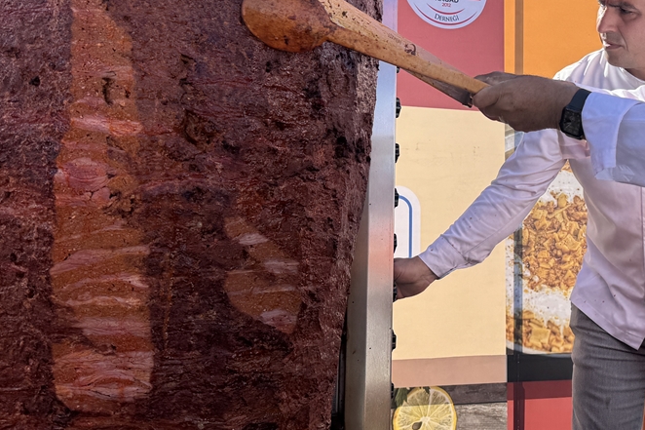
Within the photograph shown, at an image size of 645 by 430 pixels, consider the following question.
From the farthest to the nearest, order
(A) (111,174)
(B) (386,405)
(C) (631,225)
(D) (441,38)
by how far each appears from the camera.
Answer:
(D) (441,38)
(C) (631,225)
(B) (386,405)
(A) (111,174)

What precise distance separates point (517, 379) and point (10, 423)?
3.69 m

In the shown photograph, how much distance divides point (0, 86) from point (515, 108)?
1.03 meters

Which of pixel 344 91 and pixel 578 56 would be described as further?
pixel 578 56

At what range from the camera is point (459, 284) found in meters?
4.31

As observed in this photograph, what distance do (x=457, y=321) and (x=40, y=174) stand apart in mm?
3475

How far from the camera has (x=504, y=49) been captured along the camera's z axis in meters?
4.26

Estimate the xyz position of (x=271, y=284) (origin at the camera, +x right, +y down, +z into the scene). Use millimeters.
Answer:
(-79, 108, 1161)

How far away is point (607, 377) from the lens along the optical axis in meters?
2.22

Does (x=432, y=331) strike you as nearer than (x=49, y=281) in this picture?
No

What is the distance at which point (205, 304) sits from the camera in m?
1.12

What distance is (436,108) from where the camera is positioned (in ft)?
13.9

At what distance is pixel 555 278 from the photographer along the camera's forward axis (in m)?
4.45

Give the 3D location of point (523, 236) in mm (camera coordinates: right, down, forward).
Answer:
(1254, 134, 4393)

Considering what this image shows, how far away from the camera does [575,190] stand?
4.52 m

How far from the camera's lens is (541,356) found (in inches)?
173

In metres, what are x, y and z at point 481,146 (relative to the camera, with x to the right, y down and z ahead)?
(0.98, -0.42, 4.31)

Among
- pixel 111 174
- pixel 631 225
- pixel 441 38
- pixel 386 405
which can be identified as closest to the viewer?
pixel 111 174

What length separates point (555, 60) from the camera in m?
4.35

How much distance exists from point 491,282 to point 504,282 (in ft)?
0.28

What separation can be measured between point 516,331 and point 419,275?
2.42m

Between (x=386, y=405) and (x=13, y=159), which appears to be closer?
(x=13, y=159)

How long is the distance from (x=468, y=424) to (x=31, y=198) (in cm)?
381
